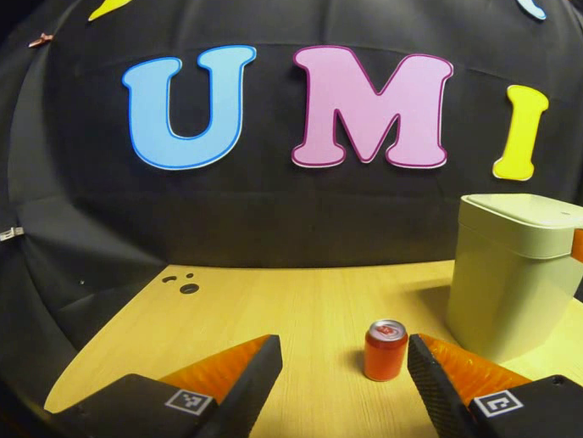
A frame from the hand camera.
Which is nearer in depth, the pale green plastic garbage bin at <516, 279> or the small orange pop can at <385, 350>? Comparing the pale green plastic garbage bin at <516, 279> with the small orange pop can at <385, 350>, the nearer to the camera is the pale green plastic garbage bin.
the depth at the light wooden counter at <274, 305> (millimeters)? The camera sees the light wooden counter at <274, 305> at a depth of 593 millimeters.
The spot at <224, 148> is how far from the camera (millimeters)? In camera coordinates, the spot at <224, 148> has a depth of 588 millimeters.
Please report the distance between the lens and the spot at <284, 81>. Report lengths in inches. The distance from the camera to the spot at <284, 81> is 20.6 inches.
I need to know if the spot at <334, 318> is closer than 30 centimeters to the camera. no
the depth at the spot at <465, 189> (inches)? The range from the camera to the spot at <465, 189> is 23.0 inches.
